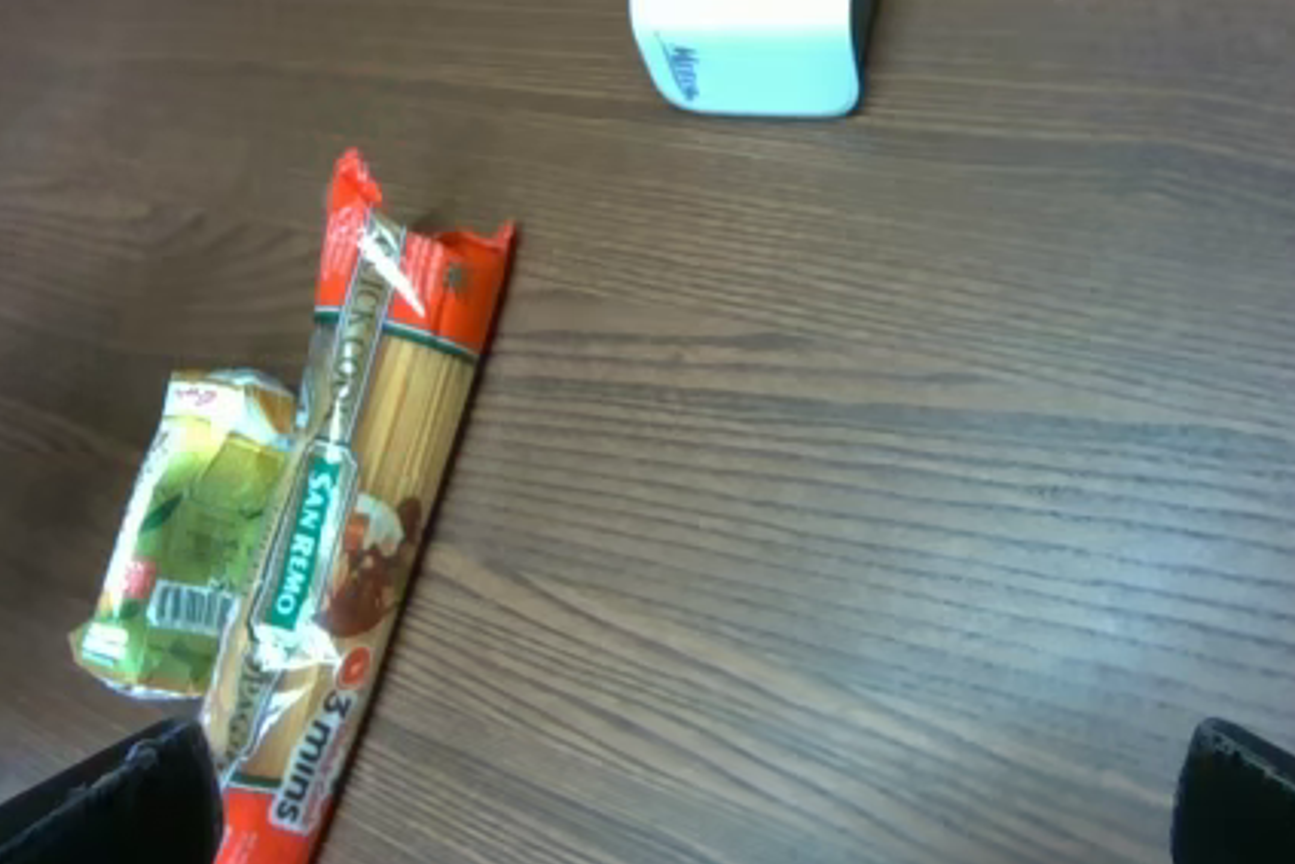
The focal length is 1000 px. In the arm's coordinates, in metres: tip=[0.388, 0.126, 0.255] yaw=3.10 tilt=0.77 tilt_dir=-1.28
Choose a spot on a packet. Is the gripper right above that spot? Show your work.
Packet: pixel (215, 462)
Going straight down, the gripper lands at: (925, 728)
Error right in the picture ≈ -0.280 m
Error up in the picture ≈ 0.102 m
Picture right, in the arm's axes = (cos(yaw), sin(yaw)) = (cos(3.10), sin(3.10)) = (-0.999, 0.042)
Picture up, in the arm's axes = (-sin(yaw), cos(yaw)) = (-0.042, -0.999)
Move = error right × picture right + error up × picture up = -0.280 × (-0.999, 0.042) + 0.102 × (-0.042, -0.999) = (0.275, -0.114) m
New position = tip + move = (0.388, 0.126) + (0.275, -0.114) = (0.663, 0.012) m
Length of the move = √(0.275² + (-0.114)²) = 0.298 m
Lined up (within 0.02 m)? 0.298 ≥ 0.02, so no
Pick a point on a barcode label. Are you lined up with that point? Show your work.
Barcode label: pixel (187, 609)
Going straight down, the gripper lands at: (925, 728)
Error right in the picture ≈ -0.285 m
Error up in the picture ≈ 0.042 m
Picture right, in the arm's axes = (cos(yaw), sin(yaw)) = (cos(3.10), sin(3.10)) = (-0.999, 0.042)
Picture up, in the arm's axes = (-sin(yaw), cos(yaw)) = (-0.042, -0.999)
Move = error right × picture right + error up × picture up = -0.285 × (-0.999, 0.042) + 0.042 × (-0.042, -0.999) = (0.283, -0.054) m
New position = tip + move = (0.388, 0.126) + (0.283, -0.054) = (0.671, 0.072) m
Length of the move = √(0.283² + (-0.054)²) = 0.288 m
Lined up (within 0.02 m)? 0.288 ≥ 0.02, so no
